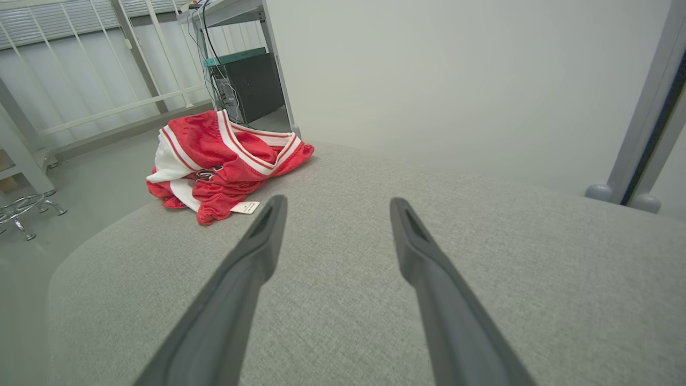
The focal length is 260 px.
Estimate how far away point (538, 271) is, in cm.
20.5
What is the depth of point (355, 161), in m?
0.455
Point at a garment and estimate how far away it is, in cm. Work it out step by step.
Position in the image: (220, 161)
Endpoints: (192, 115), (249, 194)
Size in pixels = √((249 - 192)² + (194 - 115)²) = 97 px
Real size ≈ 12.5 cm
Distance = focal length · real size / size in pixels = 260 · 12.5 / 97 = 33.5 cm
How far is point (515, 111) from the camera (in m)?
0.533
